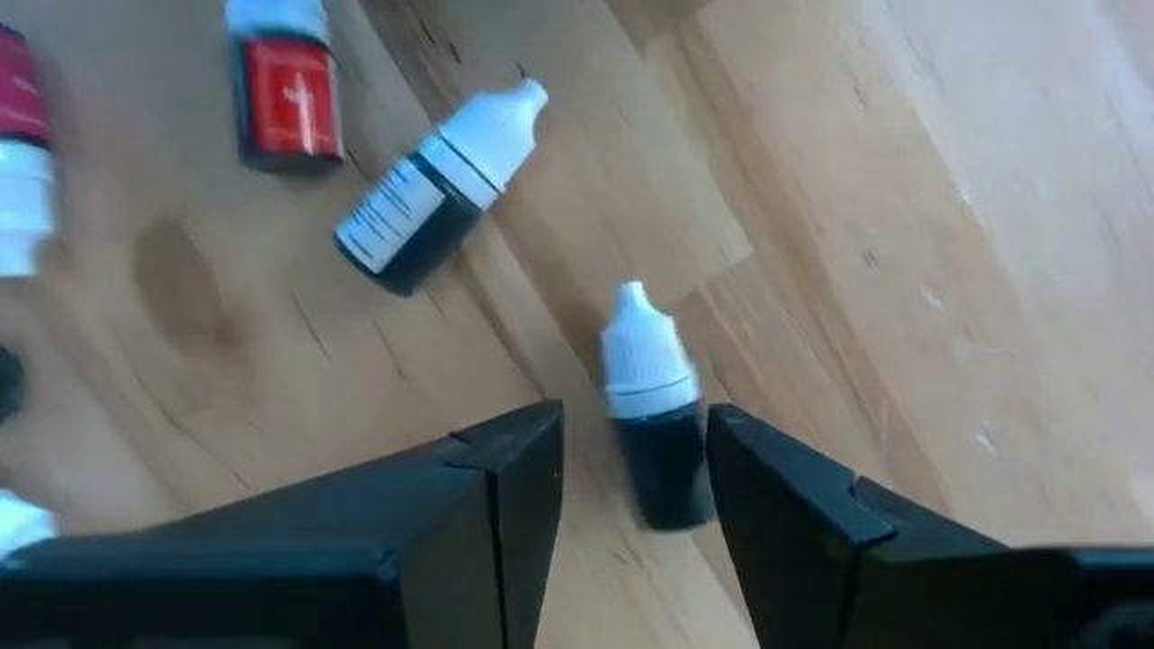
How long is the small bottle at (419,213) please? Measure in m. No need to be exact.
0.05 m

